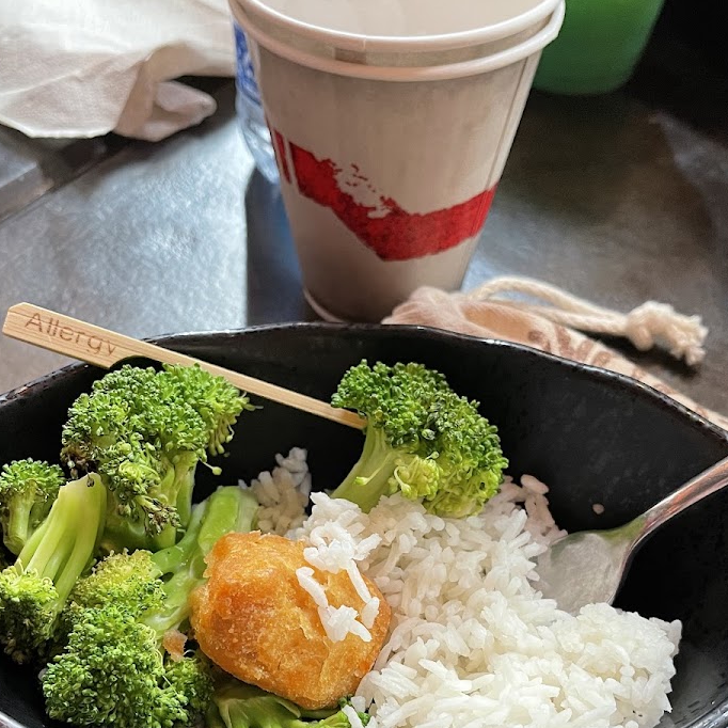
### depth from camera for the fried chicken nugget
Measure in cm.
Approximately 30.3cm

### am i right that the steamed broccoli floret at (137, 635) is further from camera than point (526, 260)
Nope

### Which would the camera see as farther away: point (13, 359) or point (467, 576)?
Point (13, 359)

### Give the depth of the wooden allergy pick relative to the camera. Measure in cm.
Approximately 32.8cm

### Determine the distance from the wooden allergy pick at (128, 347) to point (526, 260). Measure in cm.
Approximately 20.3cm

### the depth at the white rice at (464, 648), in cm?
Approximately 31.7cm

